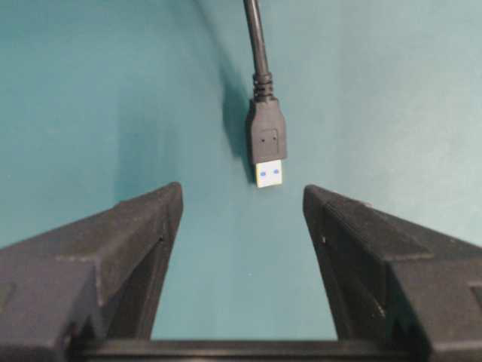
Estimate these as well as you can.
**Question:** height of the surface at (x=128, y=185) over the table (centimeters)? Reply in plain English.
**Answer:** Its height is 0.0 cm.

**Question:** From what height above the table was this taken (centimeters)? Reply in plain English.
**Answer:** The camera is at 21.3 cm.

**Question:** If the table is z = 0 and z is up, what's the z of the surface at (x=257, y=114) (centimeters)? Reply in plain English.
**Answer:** Its height is 2.0 cm.

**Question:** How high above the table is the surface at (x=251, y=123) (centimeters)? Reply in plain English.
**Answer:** It's 1.7 cm up.

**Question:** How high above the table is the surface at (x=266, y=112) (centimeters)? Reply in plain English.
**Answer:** Its height is 2.0 cm.

